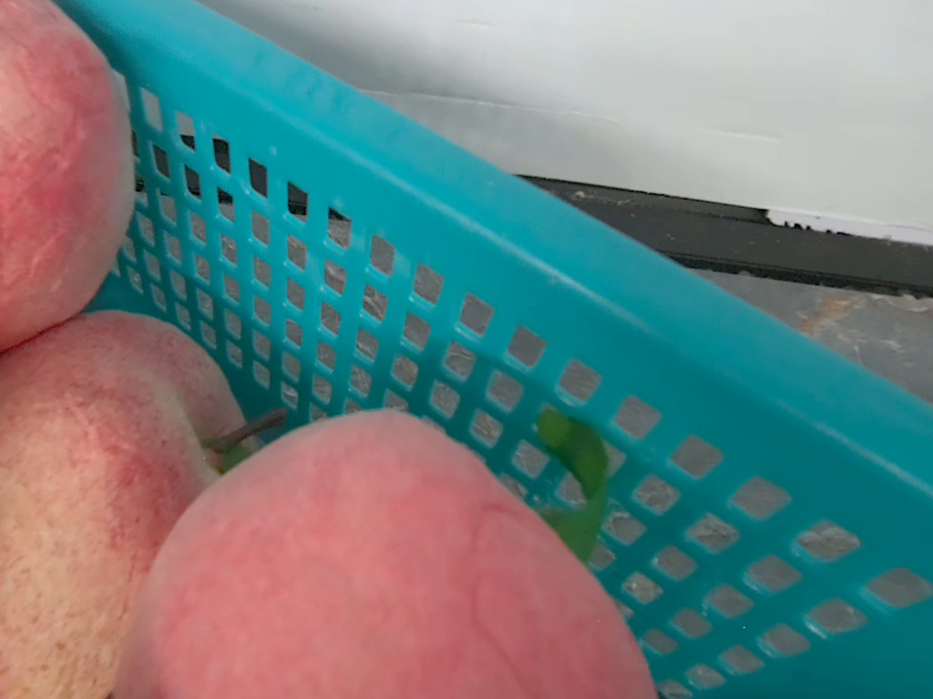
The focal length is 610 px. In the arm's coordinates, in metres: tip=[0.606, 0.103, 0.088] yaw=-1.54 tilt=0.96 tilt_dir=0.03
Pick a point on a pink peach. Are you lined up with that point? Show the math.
Pink peach: pixel (378, 604)
Going straight down, the gripper lands at: (385, 643)
Gap right in the picture ≈ -0.001 m
Gap up in the picture ≈ 0.003 m
Picture right, in the arm's axes = (cos(yaw), sin(yaw)) = (cos(-1.54), sin(-1.54)) = (0.031, -1.000)
Picture up, in the arm's axes = (-sin(yaw), cos(yaw)) = (1.000, 0.031)
Move = gap right * picture right + gap up * picture up = -0.001 * (0.031, -1.000) + 0.003 * (1.000, 0.031) = (0.003, 0.001) m
New position = tip + move = (0.606, 0.103) + (0.003, 0.001) = (0.609, 0.104) m
Distance to move = sqrt(0.003^2 + 0.001^2) = 0.003 m
Lined up (within 0.02 m)? 0.003 < 0.02, so yes
